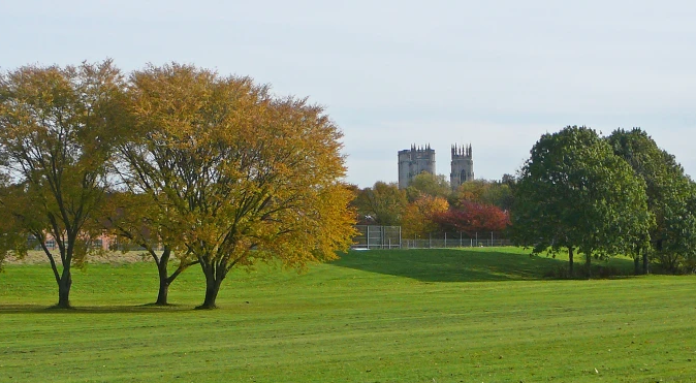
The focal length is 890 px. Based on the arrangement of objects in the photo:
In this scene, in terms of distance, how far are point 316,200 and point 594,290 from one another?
21729 mm

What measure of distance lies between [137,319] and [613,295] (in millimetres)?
26945

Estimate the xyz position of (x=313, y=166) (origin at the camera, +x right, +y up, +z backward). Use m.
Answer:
(-1.84, 1.32, -47.35)

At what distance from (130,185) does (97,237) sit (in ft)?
20.6

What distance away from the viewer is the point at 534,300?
153 feet

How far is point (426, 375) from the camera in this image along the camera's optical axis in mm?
18698

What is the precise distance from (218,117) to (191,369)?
92.4ft

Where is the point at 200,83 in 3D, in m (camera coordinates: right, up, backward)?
(-7.90, 5.82, -47.83)

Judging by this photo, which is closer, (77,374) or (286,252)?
(77,374)

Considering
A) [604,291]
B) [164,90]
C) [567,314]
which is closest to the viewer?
[567,314]

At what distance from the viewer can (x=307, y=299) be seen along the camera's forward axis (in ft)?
182

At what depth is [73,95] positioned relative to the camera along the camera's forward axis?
48.1 meters

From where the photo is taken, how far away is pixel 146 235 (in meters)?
51.3

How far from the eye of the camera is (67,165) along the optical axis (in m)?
48.6

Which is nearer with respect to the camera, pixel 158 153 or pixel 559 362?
pixel 559 362

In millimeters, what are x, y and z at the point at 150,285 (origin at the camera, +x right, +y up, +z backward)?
(-15526, -7378, -69579)

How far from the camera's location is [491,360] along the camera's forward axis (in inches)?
817

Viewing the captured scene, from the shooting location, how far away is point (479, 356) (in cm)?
2160

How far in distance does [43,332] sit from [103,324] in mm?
4207

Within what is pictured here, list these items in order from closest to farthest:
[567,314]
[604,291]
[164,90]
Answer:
[567,314], [164,90], [604,291]

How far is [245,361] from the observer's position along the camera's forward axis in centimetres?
2183

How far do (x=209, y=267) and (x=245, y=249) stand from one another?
2759 mm

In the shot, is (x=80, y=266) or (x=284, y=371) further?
(x=80, y=266)
